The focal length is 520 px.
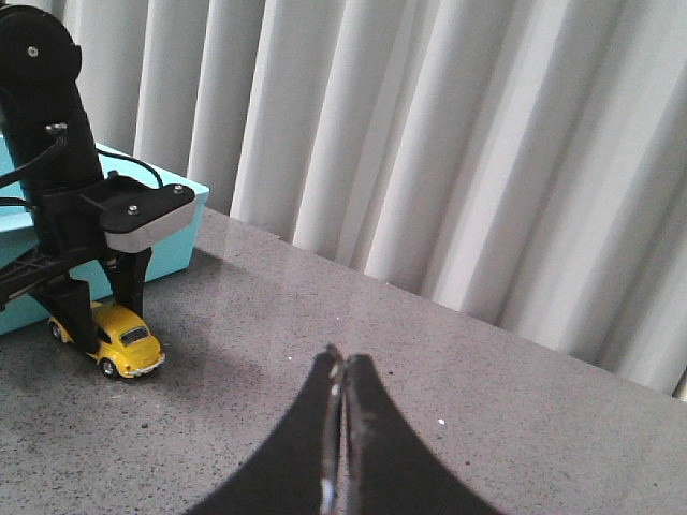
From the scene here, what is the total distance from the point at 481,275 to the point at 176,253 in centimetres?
37.8

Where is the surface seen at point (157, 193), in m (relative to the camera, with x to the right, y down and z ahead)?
(-0.143, -0.040, 0.396)

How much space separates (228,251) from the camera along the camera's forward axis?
0.715 meters

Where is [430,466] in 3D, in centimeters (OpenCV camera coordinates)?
(1.2, 3.0, 7.3)

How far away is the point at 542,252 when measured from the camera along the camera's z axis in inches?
26.57

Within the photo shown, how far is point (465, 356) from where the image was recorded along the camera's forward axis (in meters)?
0.603

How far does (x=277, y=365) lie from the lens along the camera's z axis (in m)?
0.504

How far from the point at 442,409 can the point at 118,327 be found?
30.1 centimetres

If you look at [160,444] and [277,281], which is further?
[277,281]

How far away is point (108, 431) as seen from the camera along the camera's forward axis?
0.382 m

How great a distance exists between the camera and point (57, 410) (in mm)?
388

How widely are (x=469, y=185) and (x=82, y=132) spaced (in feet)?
1.515

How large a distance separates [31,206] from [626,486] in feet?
1.737

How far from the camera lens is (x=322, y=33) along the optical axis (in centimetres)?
71.3

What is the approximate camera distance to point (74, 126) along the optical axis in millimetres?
364

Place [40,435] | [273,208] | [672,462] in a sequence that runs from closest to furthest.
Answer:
[40,435] < [672,462] < [273,208]

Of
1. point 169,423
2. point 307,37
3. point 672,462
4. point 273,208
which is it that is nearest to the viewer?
point 169,423

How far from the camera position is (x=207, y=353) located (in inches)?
19.50

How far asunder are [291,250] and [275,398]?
1.112ft

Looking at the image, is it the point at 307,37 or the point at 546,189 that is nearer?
the point at 546,189

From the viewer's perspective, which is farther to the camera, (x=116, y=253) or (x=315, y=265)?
(x=315, y=265)

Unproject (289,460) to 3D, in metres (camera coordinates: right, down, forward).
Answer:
(-0.008, 0.030, 0.073)

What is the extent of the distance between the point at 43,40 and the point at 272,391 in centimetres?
31.6
